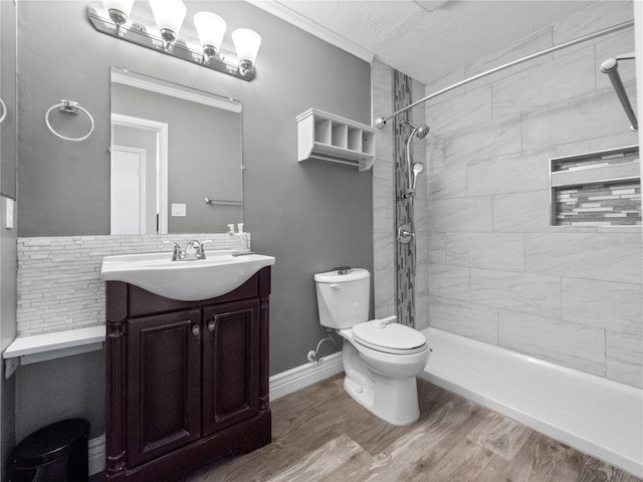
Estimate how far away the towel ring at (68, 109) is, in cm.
119.1
